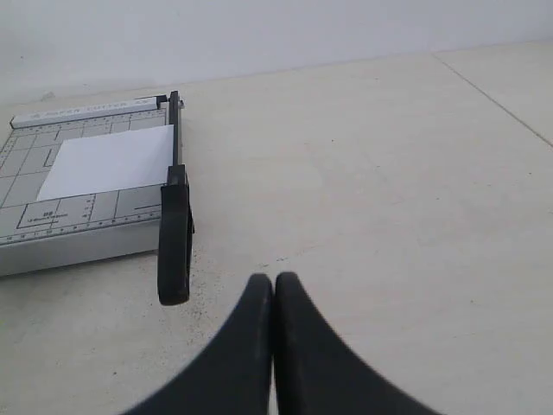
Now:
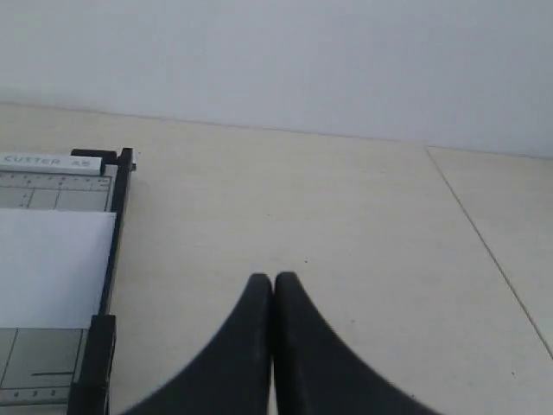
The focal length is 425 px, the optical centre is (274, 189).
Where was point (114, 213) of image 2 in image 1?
[172, 125]
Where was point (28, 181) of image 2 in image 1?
[107, 120]
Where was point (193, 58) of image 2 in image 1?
[210, 18]
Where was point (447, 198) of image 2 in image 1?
[456, 82]
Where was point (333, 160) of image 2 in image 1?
[347, 77]
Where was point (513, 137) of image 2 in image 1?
[513, 23]
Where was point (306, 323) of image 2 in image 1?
on the gripper
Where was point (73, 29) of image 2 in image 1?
[116, 17]
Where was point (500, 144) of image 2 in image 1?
[503, 34]
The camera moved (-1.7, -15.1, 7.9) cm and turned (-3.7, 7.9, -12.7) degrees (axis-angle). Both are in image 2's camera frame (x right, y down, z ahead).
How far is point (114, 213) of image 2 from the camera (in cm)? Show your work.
In image 1: (172, 125)
Lens distortion: small
Without the rotation = (172, 125) rotated by (3.7, -7.9, 12.7) degrees = (127, 65)
Disparity in y = 65 - 213 = -148 px
Pixels from centre = 65 - 189 = -124 px
Depth = (focal length · move down - pixels from centre · move ahead) / disparity = (425 · (-15.1) - (-124) · 7.9) / (-148) = (-6417.5 - (-979.6)) / (-148) = -5437.9 / (-148) = 36.7 cm
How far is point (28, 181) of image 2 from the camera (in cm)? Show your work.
In image 1: (107, 120)
Lens distortion: small
Without the rotation = (107, 120) rotated by (3.7, -7.9, 12.7) degrees = (57, 41)
Disparity in y = 41 - 181 = -140 px
Pixels from centre = 41 - 189 = -148 px
Depth = (focal length · move down - pixels from centre · move ahead) / disparity = (425 · (-15.1) - (-148) · 7.9) / (-140) = (-6417.5 - (-1169.2)) / (-140) = -5248.3 / (-140) = 37.5 cm
